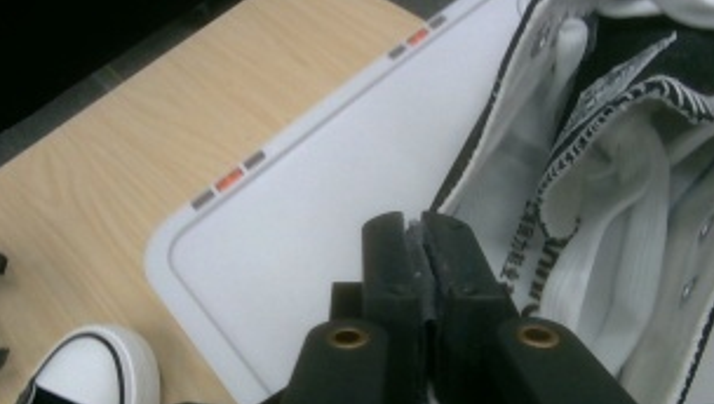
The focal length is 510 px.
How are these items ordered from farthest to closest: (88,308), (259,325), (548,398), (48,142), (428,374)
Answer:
(48,142), (88,308), (259,325), (428,374), (548,398)

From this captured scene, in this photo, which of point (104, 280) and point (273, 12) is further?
point (273, 12)

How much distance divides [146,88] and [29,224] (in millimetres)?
162

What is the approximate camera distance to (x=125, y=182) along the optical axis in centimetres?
44.3

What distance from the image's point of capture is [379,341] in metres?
0.07

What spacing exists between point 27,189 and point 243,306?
14.10 inches

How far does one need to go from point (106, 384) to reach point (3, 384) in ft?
0.40

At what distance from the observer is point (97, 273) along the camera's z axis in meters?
0.40

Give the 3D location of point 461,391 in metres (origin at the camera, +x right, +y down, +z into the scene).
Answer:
(0.016, 0.030, 0.079)

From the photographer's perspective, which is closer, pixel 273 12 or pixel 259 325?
pixel 259 325

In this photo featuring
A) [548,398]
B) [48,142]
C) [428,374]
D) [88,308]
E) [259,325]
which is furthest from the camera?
[48,142]

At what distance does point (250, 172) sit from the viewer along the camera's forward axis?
216 mm

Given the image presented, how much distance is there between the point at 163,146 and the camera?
0.46m

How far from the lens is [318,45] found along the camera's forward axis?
0.50 meters

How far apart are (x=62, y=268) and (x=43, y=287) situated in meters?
0.02

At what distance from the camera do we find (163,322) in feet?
1.22

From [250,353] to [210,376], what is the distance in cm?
17.7

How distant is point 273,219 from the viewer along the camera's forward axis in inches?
8.41

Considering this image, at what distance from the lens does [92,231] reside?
0.42 metres

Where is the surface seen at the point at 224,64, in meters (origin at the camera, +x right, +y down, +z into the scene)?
(-0.128, -0.132, 0.498)

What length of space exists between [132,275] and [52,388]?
0.359 feet

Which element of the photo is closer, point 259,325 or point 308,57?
point 259,325

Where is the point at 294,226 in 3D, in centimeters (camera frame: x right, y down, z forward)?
(-2.6, 1.0, 21.3)
